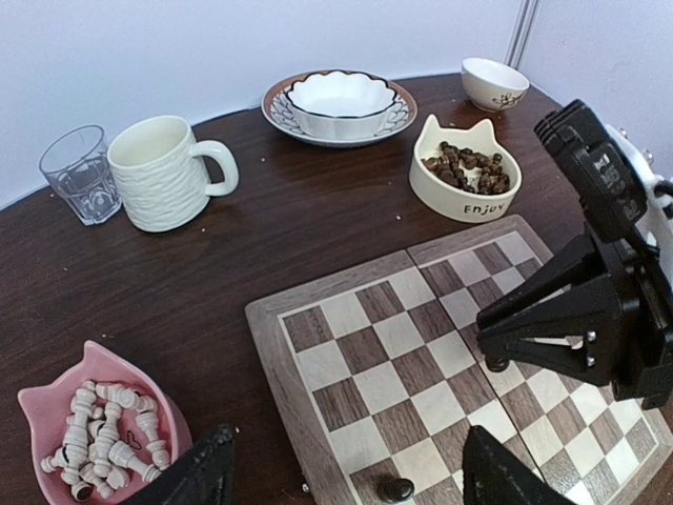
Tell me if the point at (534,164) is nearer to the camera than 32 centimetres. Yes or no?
no
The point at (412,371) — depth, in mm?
239
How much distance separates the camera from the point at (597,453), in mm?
197
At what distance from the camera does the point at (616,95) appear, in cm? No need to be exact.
51
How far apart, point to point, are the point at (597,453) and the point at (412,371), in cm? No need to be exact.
17
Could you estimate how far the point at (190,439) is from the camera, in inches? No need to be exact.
9
